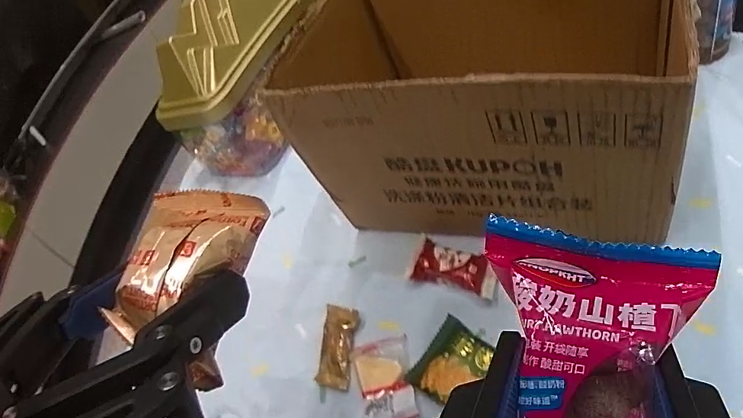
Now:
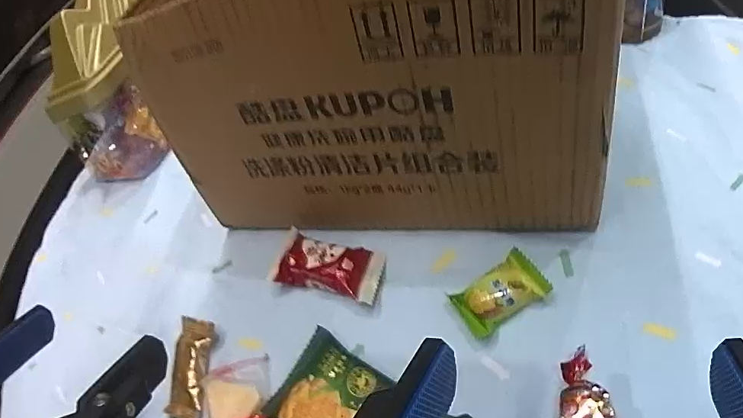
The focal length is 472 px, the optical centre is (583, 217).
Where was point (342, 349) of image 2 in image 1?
[470, 333]
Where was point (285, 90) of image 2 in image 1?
[427, 152]
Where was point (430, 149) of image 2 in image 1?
[543, 195]
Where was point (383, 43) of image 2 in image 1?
[511, 133]
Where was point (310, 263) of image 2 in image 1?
[442, 267]
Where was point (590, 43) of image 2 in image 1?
[666, 143]
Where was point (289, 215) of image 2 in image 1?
[418, 223]
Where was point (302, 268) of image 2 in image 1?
[435, 270]
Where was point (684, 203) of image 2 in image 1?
[734, 225]
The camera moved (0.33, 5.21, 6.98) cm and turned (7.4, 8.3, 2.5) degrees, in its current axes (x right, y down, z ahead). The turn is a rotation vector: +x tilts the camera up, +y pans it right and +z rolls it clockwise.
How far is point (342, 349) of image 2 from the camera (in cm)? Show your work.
Same point in image 1: (470, 333)
Lens distortion: too large to triangulate
Depth: about 18.7 cm
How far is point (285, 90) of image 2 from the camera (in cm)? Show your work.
Same point in image 1: (427, 152)
Lens distortion: too large to triangulate
Depth: about 15.8 cm
